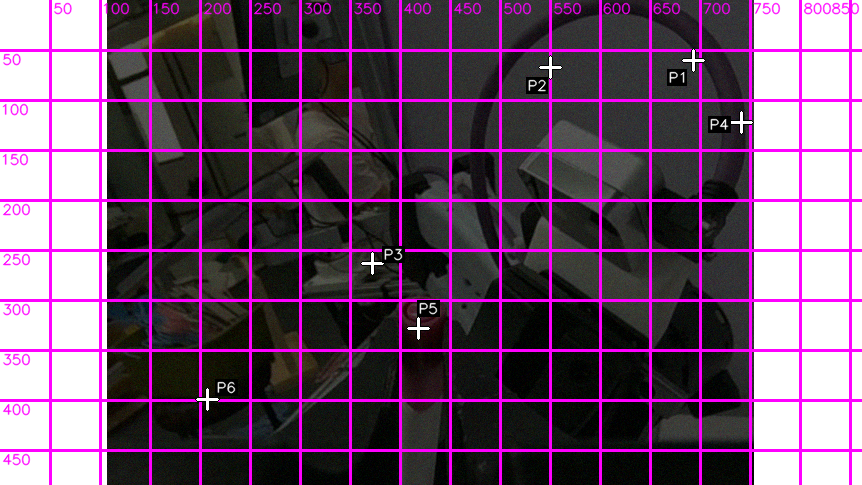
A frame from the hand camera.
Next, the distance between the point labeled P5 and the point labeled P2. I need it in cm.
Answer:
~60.6cm
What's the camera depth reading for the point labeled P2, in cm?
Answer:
Looks like 68.0cm.
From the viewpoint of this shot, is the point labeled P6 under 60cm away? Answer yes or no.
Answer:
no
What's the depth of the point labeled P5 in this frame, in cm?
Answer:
Depth: 13.6cm.
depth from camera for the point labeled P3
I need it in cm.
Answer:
Maybe 150.5cm.
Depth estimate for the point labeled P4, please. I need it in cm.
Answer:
Around 17.7cm.
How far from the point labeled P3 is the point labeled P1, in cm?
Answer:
About 102.6cm.
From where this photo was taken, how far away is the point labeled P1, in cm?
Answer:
60.8cm, roughly.
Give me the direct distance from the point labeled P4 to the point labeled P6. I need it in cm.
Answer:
Approximately 146.2cm.
